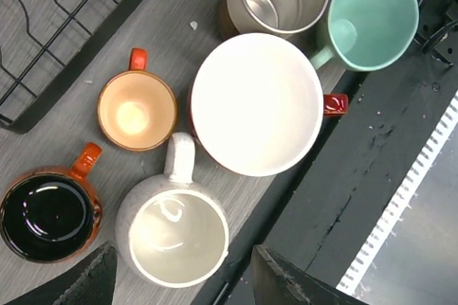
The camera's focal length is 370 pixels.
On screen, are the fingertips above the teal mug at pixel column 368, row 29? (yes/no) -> No.
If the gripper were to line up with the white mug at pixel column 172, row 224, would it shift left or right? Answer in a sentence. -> Aligning the TCP with the white mug at pixel column 172, row 224 requires a shift to the left.
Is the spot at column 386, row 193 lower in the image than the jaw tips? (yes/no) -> No.
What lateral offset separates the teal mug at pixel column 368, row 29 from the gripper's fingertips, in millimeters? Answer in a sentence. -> The arm's lateral step to align the jaws with the teal mug at pixel column 368, row 29 is 182 millimeters to the right.
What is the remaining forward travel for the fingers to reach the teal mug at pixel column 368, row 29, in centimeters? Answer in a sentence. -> The teal mug at pixel column 368, row 29 lies ahead of the gripper tips, along the gripper axis, by 29.2 centimeters.
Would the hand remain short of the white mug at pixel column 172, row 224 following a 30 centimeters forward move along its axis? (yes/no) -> No.
